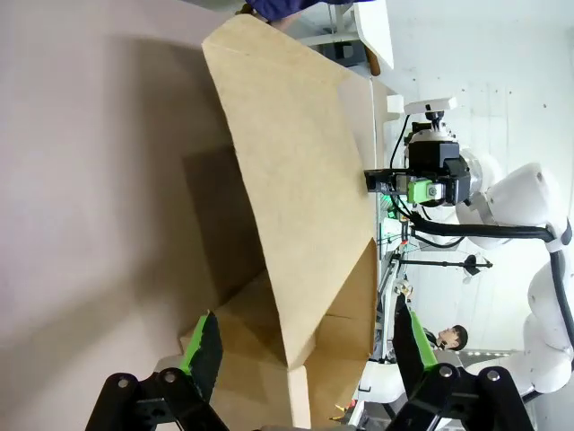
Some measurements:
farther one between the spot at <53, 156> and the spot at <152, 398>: the spot at <53, 156>
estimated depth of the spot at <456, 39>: 2324 mm
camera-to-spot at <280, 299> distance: 170 mm
